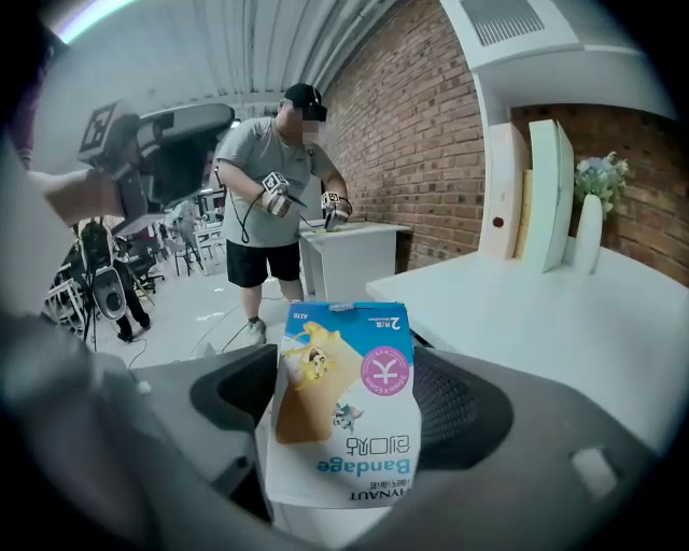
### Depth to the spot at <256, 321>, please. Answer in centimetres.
117.5

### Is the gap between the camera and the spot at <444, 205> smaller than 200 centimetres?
Yes.

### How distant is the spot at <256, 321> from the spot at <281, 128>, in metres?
1.299

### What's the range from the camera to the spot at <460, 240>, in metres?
0.677

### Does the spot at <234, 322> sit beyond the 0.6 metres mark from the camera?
Yes.

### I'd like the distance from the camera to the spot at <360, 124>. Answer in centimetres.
110.1

